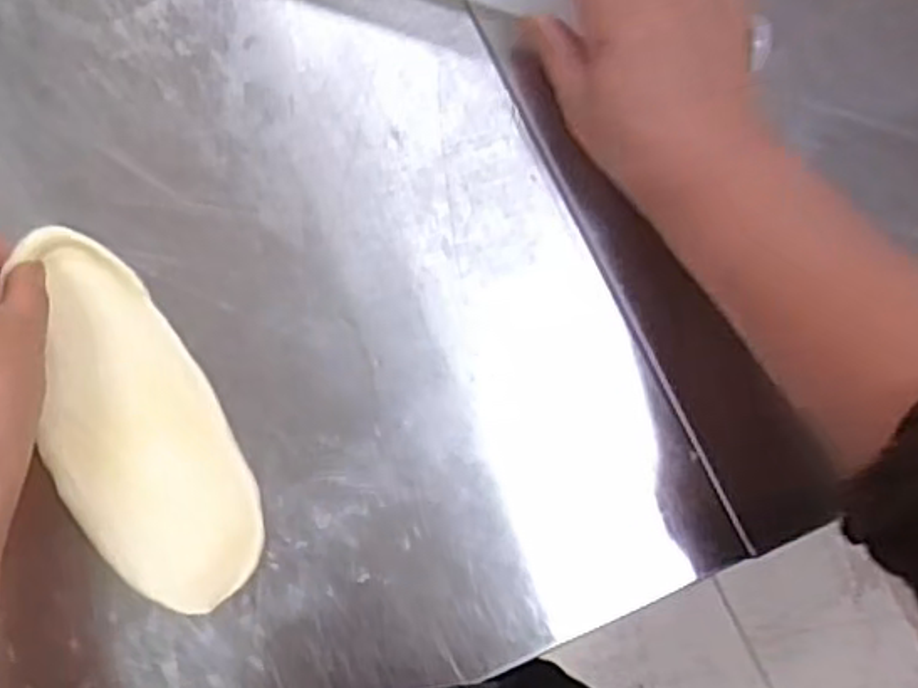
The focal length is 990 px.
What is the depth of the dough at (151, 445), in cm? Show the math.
Opposite edges: (32, 231), (212, 612)
Physical size ≈ 17.6 cm
Size in pixels = sqrt((212 - 32)^2 + (612 - 231)^2) = 421 px
Distance from the camera = focal length * physical size / size in pixels = 990 * 17.6 / 421 = 41.4 cm
